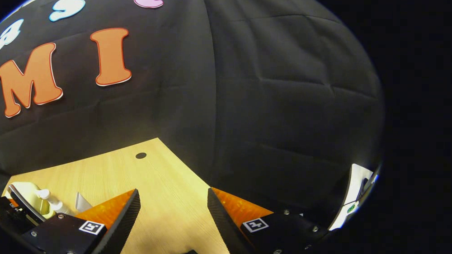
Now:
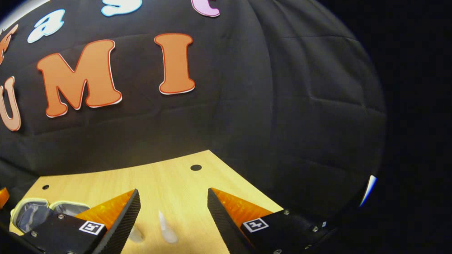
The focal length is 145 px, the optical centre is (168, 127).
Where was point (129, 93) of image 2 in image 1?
[69, 89]
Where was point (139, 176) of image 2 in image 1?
[90, 167]
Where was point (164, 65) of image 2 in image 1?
[99, 59]
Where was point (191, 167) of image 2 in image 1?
[136, 155]
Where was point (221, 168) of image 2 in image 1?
[166, 155]
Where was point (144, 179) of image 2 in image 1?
[94, 170]
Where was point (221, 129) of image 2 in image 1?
[166, 116]
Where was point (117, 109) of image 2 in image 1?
[61, 104]
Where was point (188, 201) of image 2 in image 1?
[127, 188]
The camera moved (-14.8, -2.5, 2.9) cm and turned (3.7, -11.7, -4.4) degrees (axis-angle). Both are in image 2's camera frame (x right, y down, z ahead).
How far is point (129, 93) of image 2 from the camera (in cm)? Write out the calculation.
In image 1: (69, 89)
Lens distortion: too large to triangulate
Depth by eye ~ 58.6 cm
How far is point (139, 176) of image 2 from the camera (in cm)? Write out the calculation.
In image 1: (90, 167)
Lens distortion: too large to triangulate
Depth by eye ~ 67.1 cm
